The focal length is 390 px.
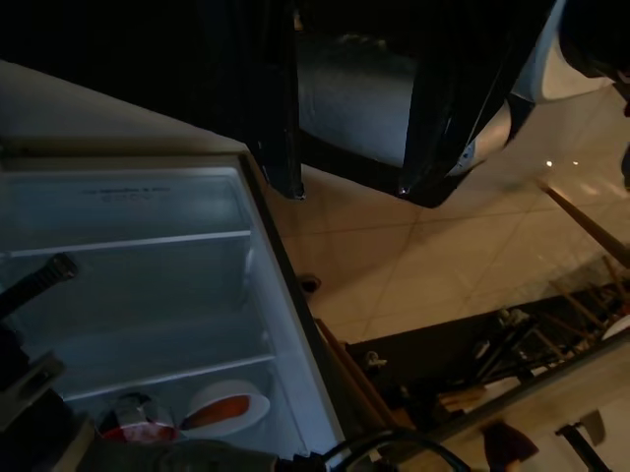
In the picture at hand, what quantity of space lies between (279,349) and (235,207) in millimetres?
325

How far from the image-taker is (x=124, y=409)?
56.5 cm

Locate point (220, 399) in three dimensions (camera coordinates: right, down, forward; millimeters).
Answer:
(-158, 260, 636)

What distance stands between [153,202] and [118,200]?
63 millimetres

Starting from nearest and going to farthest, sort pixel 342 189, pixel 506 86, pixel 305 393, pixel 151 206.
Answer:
pixel 506 86
pixel 305 393
pixel 151 206
pixel 342 189

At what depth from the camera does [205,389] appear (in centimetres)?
63.8

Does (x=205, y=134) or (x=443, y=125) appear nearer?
(x=443, y=125)

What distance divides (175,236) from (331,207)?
57.9 cm

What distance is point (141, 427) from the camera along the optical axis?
555 millimetres

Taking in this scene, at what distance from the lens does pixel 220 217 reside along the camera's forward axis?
30.97 inches

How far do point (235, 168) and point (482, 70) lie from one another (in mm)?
837

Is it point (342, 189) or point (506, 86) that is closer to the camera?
point (506, 86)

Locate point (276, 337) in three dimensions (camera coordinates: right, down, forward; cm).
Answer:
(-6.9, 16.4, 66.9)

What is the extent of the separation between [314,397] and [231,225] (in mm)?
389

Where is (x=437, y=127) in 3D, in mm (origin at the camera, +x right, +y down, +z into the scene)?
(26, -25, 82)

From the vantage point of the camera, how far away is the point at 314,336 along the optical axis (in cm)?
57.6

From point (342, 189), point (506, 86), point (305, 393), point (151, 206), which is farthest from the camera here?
point (342, 189)

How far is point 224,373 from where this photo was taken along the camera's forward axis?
0.659 meters

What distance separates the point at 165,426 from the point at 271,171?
1.985 feet

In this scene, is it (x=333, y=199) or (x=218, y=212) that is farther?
(x=333, y=199)

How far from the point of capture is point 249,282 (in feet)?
2.710

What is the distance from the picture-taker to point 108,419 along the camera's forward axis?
0.556 m

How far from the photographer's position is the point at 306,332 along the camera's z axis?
1.905 feet
